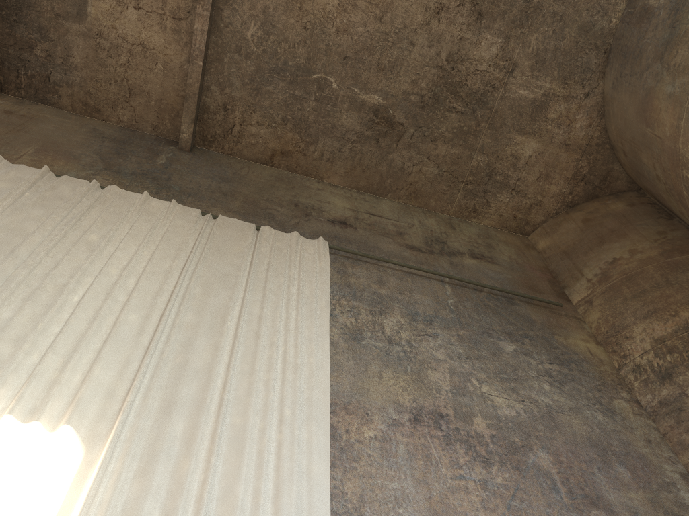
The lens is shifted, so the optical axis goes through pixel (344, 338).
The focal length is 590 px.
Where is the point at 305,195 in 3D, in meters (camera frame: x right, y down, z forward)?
(-0.64, -2.32, 9.65)

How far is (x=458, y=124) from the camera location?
10000 millimetres

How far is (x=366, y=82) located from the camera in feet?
31.5

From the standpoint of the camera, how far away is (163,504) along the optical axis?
3898 millimetres

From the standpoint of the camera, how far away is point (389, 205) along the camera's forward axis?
34.3 ft

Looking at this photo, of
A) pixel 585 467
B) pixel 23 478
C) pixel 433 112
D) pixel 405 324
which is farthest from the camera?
pixel 433 112

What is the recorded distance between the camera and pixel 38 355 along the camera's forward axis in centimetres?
475

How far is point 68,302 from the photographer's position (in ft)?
17.6

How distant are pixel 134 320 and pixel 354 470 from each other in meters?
2.42

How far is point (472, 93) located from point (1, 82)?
7.59 metres

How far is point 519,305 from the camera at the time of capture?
8.51 metres

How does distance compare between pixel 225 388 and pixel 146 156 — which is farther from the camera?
pixel 146 156

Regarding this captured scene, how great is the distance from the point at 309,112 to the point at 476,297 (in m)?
4.30

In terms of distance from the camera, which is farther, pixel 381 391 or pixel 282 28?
pixel 282 28

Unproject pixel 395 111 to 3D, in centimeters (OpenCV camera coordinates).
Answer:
(85, -378, 985)

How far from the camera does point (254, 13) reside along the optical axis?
29.6ft

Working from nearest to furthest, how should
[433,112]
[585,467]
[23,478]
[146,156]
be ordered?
[23,478] < [585,467] < [146,156] < [433,112]

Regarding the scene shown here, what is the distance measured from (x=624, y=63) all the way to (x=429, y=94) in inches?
116

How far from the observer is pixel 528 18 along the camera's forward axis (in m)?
9.13

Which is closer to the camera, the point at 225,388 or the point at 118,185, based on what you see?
the point at 225,388

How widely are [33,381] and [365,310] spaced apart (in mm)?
3775

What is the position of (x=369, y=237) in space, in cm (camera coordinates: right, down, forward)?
(37, -153, 898)

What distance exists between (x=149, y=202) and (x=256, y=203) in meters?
1.81
